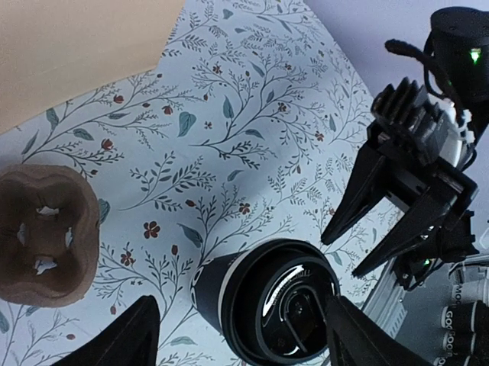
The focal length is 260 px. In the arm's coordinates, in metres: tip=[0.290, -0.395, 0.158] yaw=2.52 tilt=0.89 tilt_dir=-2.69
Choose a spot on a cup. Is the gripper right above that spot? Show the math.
Cup: at (262, 295)
Spot straight below the gripper: (158, 279)
Gap right in the image ≈ 0.027 m
Gap up in the image ≈ 0.001 m
Image right, in the arm's axes = (cos(yaw), sin(yaw)) = (cos(2.52), sin(2.52)) = (-0.813, 0.582)
Image up, in the arm's axes = (-sin(yaw), cos(yaw)) = (-0.582, -0.813)
Move = gap right · image right + gap up · image up = 0.027 · (-0.813, 0.582) + 0.001 · (-0.582, -0.813) = (-0.023, 0.015) m
New position = tip + move = (0.290, -0.395) + (-0.023, 0.015) = (0.267, -0.380) m
Length of the move = √((-0.023)² + 0.015²) = 0.027 m
Lined up (within 0.02 m)? 0.027 ≥ 0.02, so no
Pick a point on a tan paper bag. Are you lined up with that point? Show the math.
Tan paper bag: at (65, 47)
Spot straight below the gripper: (158, 279)
Gap right in the image ≈ -0.113 m
Gap up in the image ≈ 0.164 m
Image right, in the arm's axes = (cos(yaw), sin(yaw)) = (cos(2.52), sin(2.52)) = (-0.813, 0.582)
Image up, in the arm's axes = (-sin(yaw), cos(yaw)) = (-0.582, -0.813)
Move = gap right · image right + gap up · image up = -0.113 · (-0.813, 0.582) + 0.164 · (-0.582, -0.813) = (-0.004, -0.199) m
New position = tip + move = (0.290, -0.395) + (-0.004, -0.199) = (0.286, -0.594) m
Length of the move = √((-0.004)² + (-0.199)²) = 0.199 m
Lined up (within 0.02 m)? 0.199 ≥ 0.02, so no
